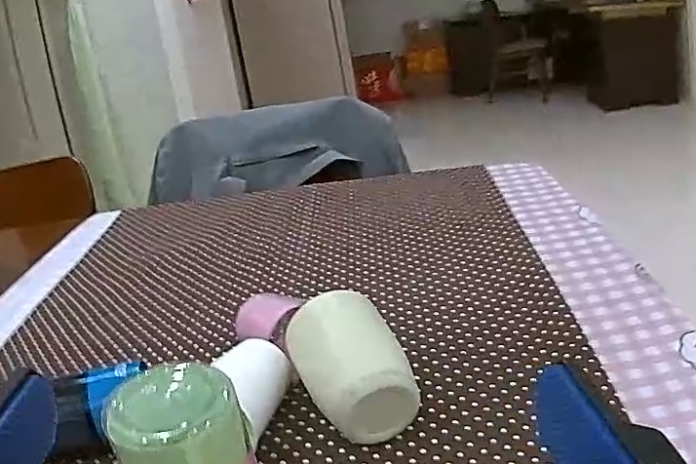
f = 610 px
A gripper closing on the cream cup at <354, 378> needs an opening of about 7.1 centimetres.
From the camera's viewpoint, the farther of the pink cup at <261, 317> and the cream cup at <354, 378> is the pink cup.
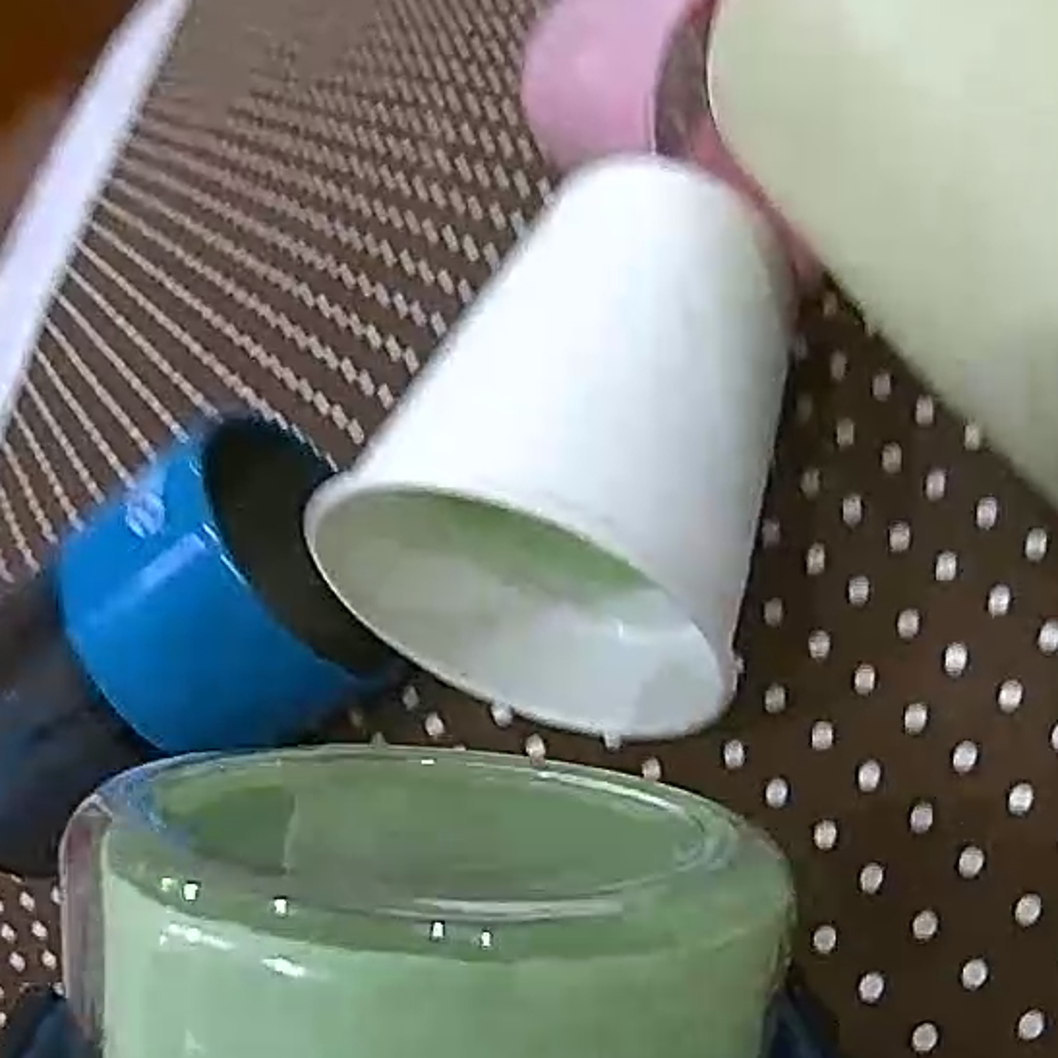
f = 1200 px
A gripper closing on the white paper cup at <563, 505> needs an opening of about 6.1 centimetres.
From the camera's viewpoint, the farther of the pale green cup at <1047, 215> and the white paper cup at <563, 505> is the white paper cup.
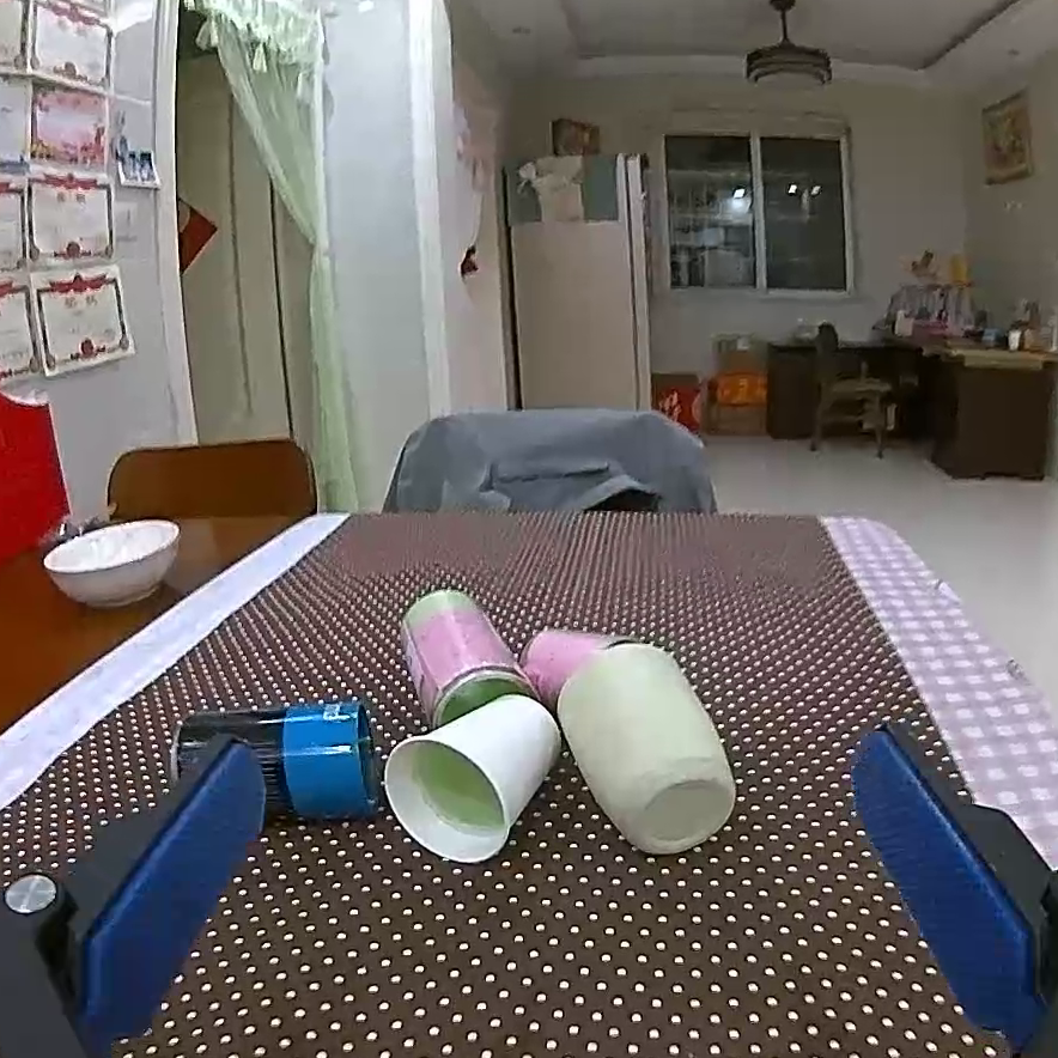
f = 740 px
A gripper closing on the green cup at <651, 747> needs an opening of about 7.1 centimetres.
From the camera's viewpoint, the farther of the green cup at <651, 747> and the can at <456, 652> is the can.
